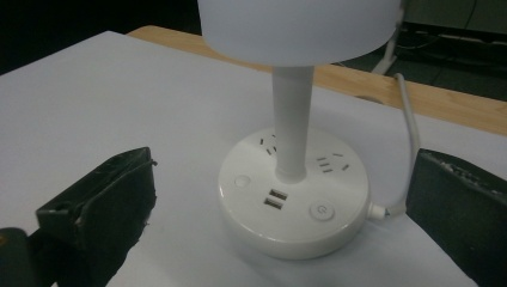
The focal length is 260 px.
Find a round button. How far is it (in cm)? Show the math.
Pixel: (321, 208)
Edges: (310, 211), (334, 211)
Size in the image = 334 - 310 = 24 px
Physical size: about 1.6 cm
Distance = focal length * physical size / size in the image = 260 * 1.6 / 24 = 17.3 cm
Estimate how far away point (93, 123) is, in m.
0.323
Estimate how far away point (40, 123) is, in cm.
33.3
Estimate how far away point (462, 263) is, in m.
0.069
